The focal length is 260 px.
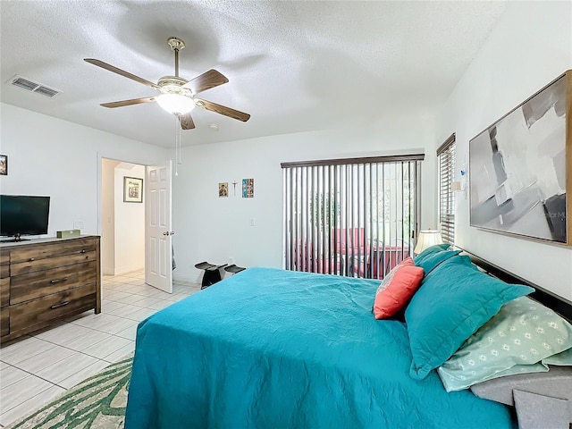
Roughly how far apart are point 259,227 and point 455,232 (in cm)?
282

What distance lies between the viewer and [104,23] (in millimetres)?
1671

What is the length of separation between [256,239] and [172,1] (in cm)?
339

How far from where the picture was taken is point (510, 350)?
929mm

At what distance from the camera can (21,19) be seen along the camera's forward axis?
165cm

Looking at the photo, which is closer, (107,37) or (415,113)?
(107,37)

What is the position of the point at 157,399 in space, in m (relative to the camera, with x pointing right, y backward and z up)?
(-0.72, -1.47, -1.04)

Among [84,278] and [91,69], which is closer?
[91,69]

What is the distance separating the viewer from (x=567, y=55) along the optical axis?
3.45ft

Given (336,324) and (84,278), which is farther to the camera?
(84,278)

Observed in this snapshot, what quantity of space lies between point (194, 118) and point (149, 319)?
2.66 metres

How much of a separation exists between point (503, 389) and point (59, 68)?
3.50 meters

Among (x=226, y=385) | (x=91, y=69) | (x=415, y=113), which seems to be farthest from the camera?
(x=415, y=113)

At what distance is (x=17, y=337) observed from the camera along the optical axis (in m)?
2.68

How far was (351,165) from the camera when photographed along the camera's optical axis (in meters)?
3.79

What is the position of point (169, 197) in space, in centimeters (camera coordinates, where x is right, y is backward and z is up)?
(-189, -423, 28)

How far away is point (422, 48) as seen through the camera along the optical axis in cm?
191

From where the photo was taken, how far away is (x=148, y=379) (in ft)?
4.88

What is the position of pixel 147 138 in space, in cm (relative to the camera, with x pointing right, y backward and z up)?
(-233, -439, 127)

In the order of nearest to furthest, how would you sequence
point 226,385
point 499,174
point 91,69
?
1. point 226,385
2. point 499,174
3. point 91,69

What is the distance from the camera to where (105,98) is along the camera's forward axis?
2777mm

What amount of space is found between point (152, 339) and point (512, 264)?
209 centimetres

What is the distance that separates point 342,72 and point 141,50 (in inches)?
62.8
